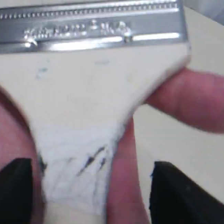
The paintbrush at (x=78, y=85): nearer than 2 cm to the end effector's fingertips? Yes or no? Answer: no
